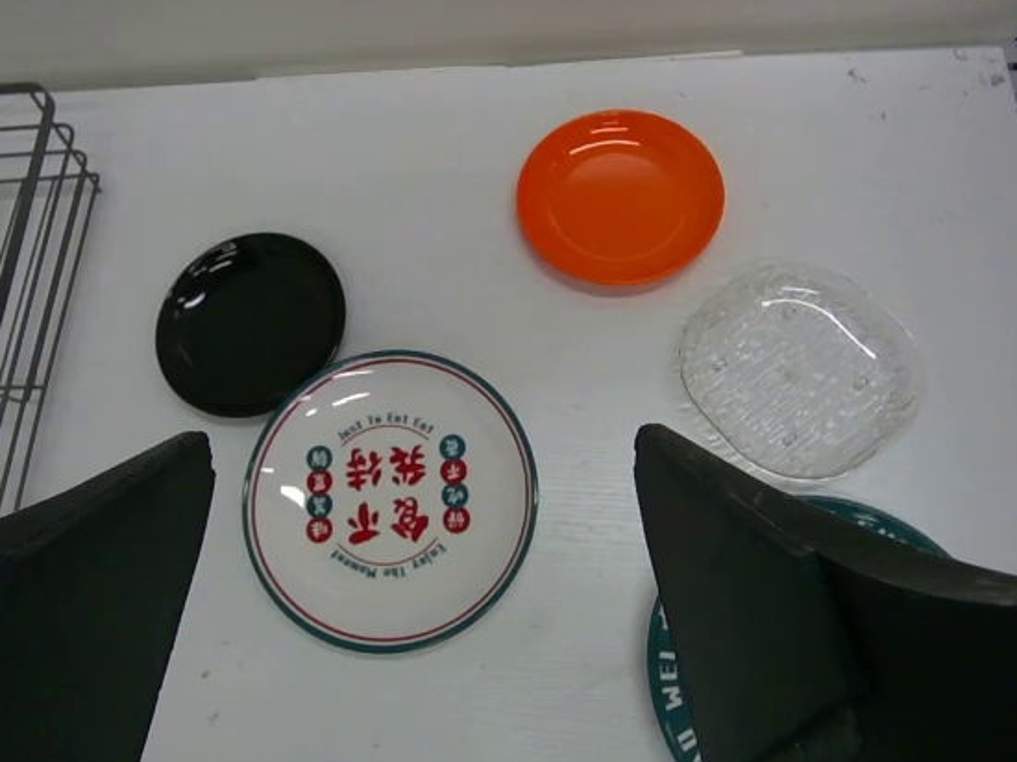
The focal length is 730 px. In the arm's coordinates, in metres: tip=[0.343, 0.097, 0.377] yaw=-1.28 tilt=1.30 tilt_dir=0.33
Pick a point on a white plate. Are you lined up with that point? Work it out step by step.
White plate: at (392, 496)
Going straight down, the gripper lands at: (525, 604)
Offset right in the picture: about -0.086 m
Offset up in the picture: about 0.072 m
Picture right, in the arm's axes = (cos(yaw), sin(yaw)) = (cos(-1.28), sin(-1.28)) = (0.287, -0.958)
Picture up, in the arm's axes = (-sin(yaw), cos(yaw)) = (0.958, 0.287)
Move = offset right * picture right + offset up * picture up = -0.086 * (0.287, -0.958) + 0.072 * (0.958, 0.287) = (0.044, 0.103) m
Target = tip + move = (0.343, 0.097) + (0.044, 0.103) = (0.387, 0.200) m
Distance to move = sqrt(0.044^2 + 0.103^2) = 0.112 m
Lined up (within 0.02 m)? 0.112 >= 0.02, so no
